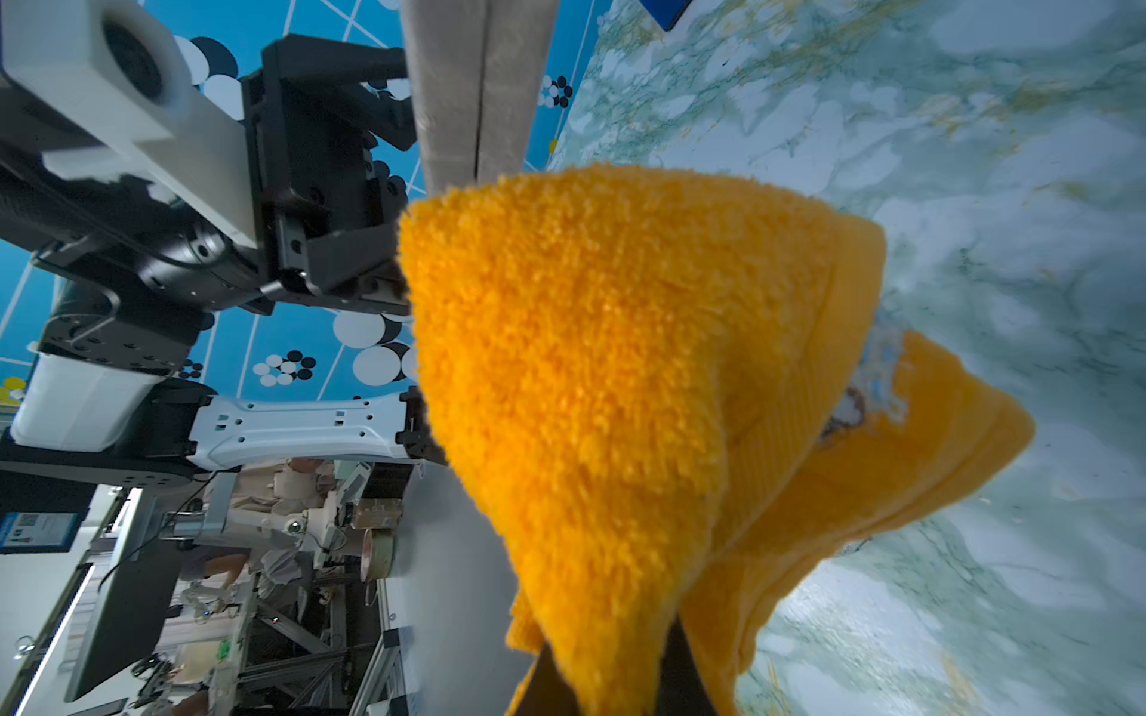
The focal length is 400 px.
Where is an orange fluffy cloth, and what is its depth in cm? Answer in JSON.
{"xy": [690, 421], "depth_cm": 5.4}
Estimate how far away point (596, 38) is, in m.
0.676
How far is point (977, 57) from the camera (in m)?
0.250
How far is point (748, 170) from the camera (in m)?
0.359
